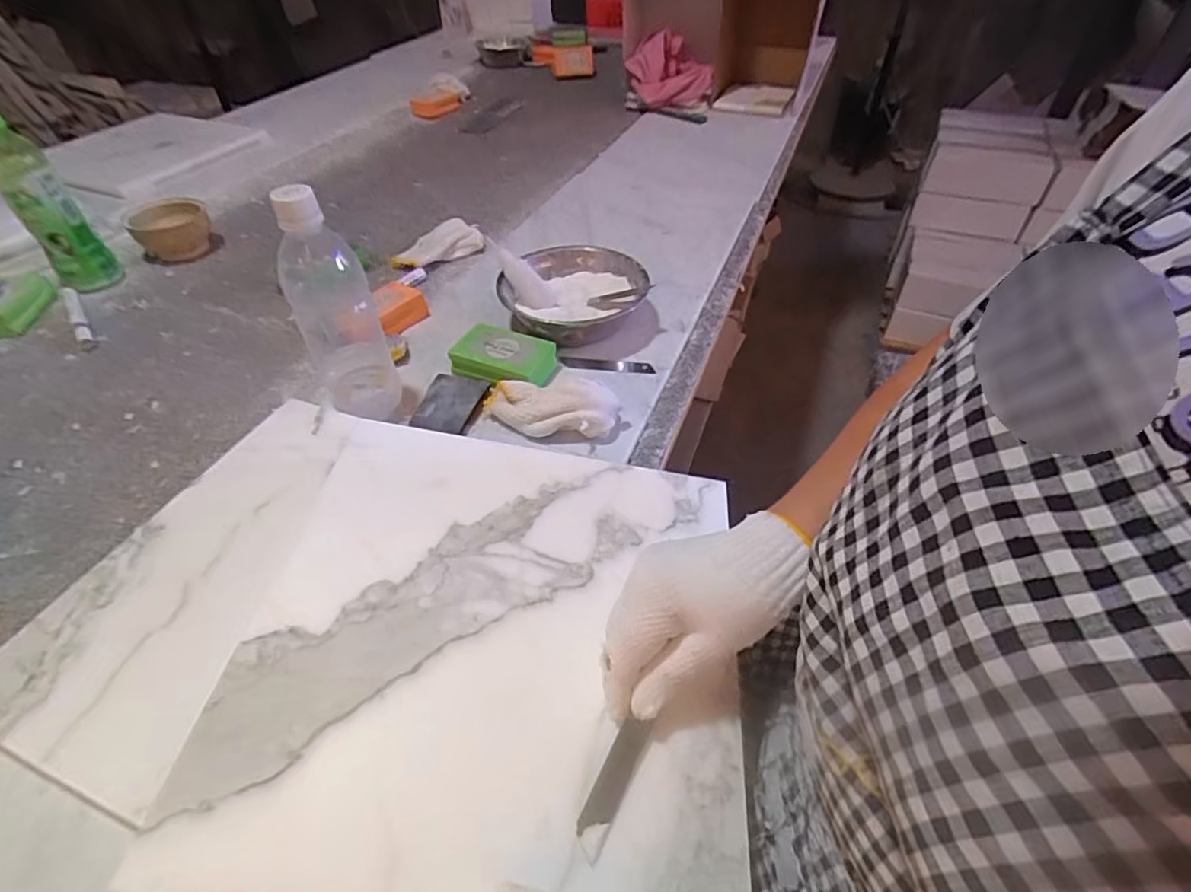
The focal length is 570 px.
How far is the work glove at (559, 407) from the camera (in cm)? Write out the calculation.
Endpoints: (484, 406), (619, 408)
Actual span ≈ 12.4 cm
Apparent span = √((619 - 484)² + (408 - 406)²) = 135 px
Depth = focal length · actual span / apparent span = 570 · 12.4 / 135 = 52.4 cm
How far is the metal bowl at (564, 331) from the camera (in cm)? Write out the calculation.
Endpoints: (495, 290), (649, 290)
Actual span ≈ 17.6 cm
Apparent span = 649 - 495 = 154 px
Depth = focal length · actual span / apparent span = 570 · 17.6 / 154 = 65.1 cm
